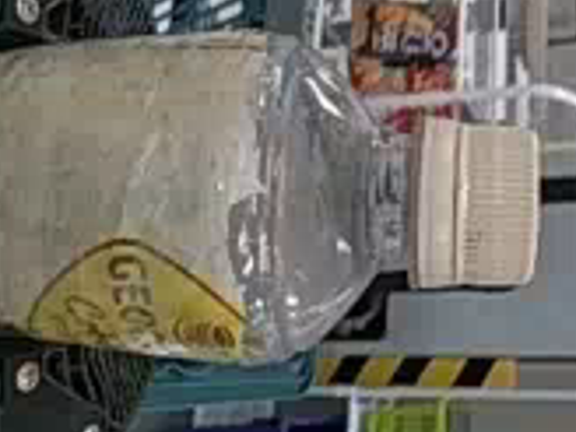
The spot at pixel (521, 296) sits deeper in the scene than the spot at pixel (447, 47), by 55 centimeters.
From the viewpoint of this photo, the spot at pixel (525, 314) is 205 centimeters away.
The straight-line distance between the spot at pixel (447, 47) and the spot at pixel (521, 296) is 86 centimeters.
